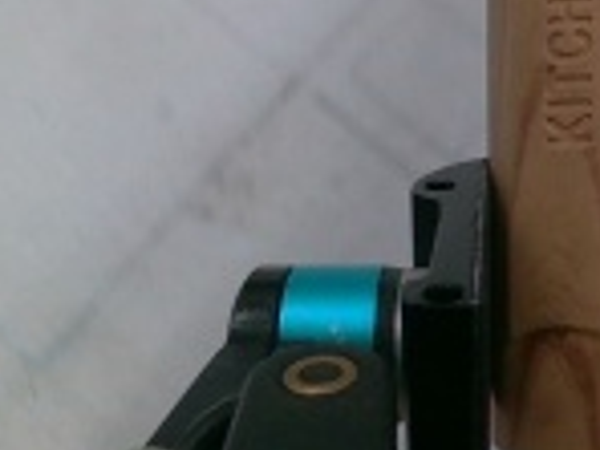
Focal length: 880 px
The spot at (x=147, y=293) is at a depth of fifteen centimetres.
The camera is separated from the whisk at (x=593, y=91) by eight centimetres.
From the lens, the spot at (x=297, y=22) is about fifteen centimetres away.
